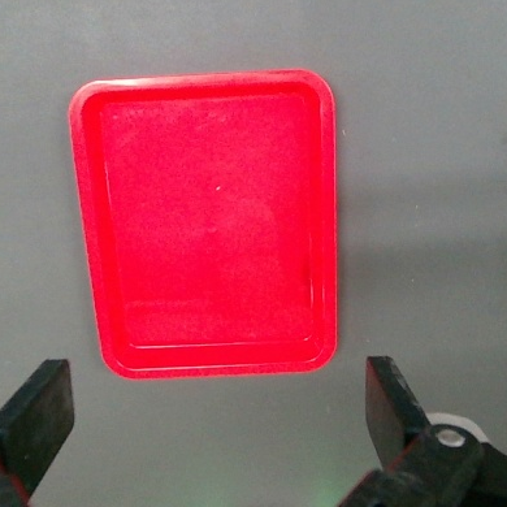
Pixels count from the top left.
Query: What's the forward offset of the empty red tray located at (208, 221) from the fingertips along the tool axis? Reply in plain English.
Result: About 15.3 inches along the axis.
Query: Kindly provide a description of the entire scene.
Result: A shallow red tray with rounded corners rests on a plain grey surface, and nothing has been placed inside it. Two black gripper fingers extend into view from the lower left and lower right. A faint greenish glow appears on the surface near the bottom.
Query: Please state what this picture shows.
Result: The picture shows an empty red rectangular tray on a grey surface, with dark gripper fingers visible at the lower edges.
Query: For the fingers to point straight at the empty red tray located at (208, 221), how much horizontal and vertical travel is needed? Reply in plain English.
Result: Adjust 1.5 inches left and 0.2 inches up.
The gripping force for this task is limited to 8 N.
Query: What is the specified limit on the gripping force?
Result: 8 N
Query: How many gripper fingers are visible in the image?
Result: Two gripper fingers are visible.
